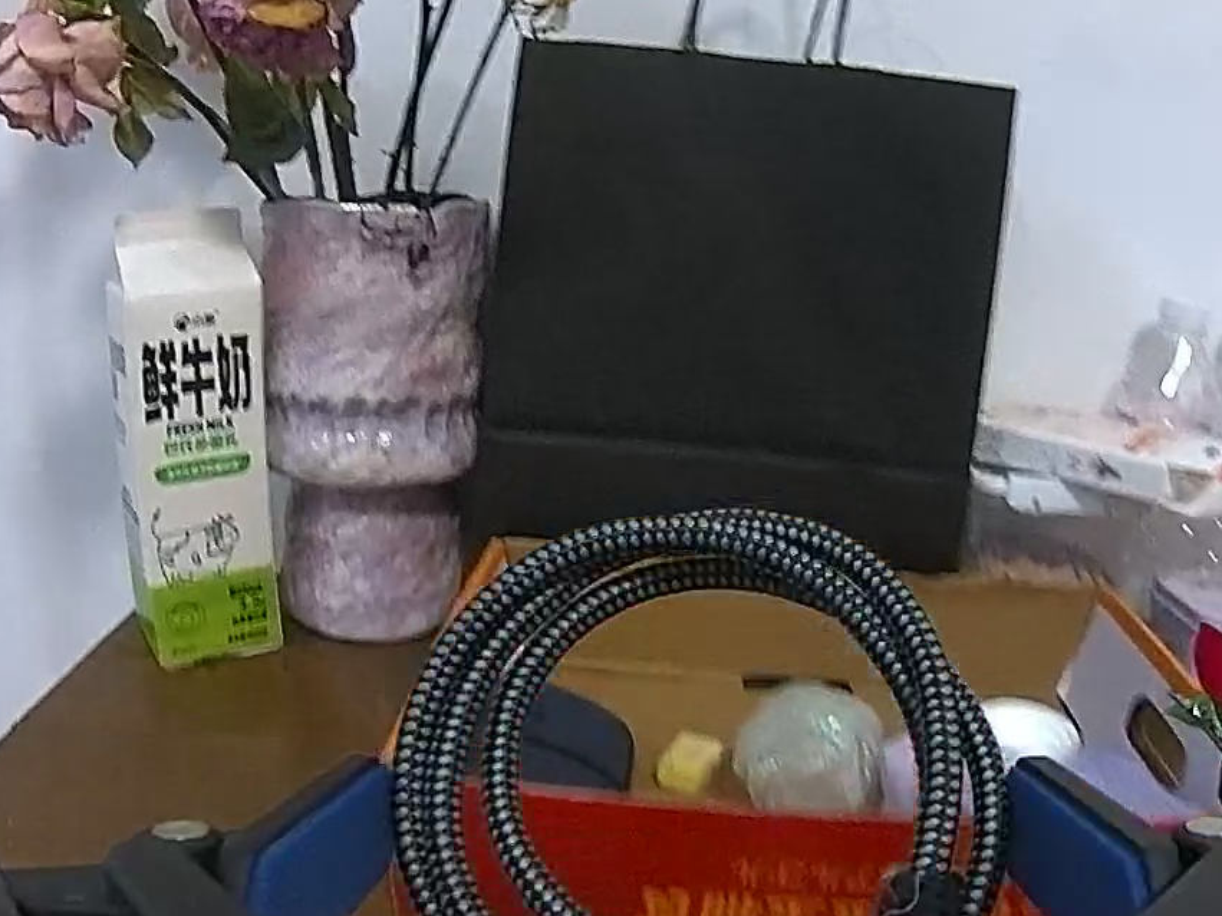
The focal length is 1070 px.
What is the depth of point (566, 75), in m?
0.495
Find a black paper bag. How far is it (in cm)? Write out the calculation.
Location: (751, 300)
Edge pixels: (500, 199), (999, 260)
Span in pixels = √((999 − 500)² + (260 − 199)²) = 503 px
Physical span ≈ 24.9 cm
Distance from the camera = focal length × physical span / span in pixels = 1070 × 24.9 / 503 = 53.0 cm
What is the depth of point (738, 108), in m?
0.499
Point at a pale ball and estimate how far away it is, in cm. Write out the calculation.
Location: (809, 745)
Edge pixels: (733, 747), (883, 747)
Span in pixels = 883 − 733 = 150 px
Physical span ≈ 6.0 cm
Distance from the camera = focal length × physical span / span in pixels = 1070 × 6.0 / 150 = 42.8 cm
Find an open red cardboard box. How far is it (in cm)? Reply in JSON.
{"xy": [708, 889], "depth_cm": 34.5}
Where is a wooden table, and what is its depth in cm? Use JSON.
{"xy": [162, 717], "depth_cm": 47.2}
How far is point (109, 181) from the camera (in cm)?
60.1
